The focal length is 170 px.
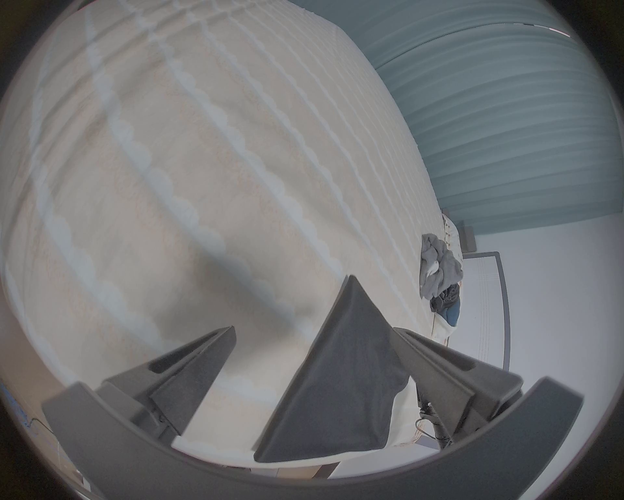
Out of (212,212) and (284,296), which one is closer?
(212,212)

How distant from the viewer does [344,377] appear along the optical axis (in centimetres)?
17.5

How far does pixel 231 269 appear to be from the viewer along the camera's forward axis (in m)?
0.120

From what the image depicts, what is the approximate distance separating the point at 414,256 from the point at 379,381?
0.327 m

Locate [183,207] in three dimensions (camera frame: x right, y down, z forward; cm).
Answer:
(-9.0, -3.0, 9.9)

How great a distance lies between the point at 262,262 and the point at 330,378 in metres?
0.145

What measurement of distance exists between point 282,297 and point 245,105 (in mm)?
197

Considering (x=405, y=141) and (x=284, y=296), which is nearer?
(x=284, y=296)

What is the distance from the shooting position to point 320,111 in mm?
215

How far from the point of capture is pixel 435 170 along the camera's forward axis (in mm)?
1127

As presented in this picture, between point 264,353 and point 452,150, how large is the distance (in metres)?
1.634

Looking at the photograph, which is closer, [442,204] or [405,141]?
[405,141]

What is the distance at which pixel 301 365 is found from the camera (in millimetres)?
150

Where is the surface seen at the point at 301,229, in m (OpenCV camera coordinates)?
(-0.010, -0.021, 0.169)

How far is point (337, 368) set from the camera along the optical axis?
0.167m

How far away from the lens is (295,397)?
12.7cm

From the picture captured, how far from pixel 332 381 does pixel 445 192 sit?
1692mm

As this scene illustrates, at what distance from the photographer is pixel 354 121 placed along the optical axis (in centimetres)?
28.5

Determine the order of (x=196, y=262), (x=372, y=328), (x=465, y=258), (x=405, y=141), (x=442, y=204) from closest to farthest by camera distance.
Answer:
(x=196, y=262), (x=372, y=328), (x=405, y=141), (x=465, y=258), (x=442, y=204)

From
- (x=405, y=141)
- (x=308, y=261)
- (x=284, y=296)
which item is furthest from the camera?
(x=405, y=141)

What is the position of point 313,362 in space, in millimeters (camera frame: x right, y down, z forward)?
(2, 110, 148)

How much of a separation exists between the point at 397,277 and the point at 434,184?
4.635 feet

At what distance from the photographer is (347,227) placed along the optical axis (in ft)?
0.726
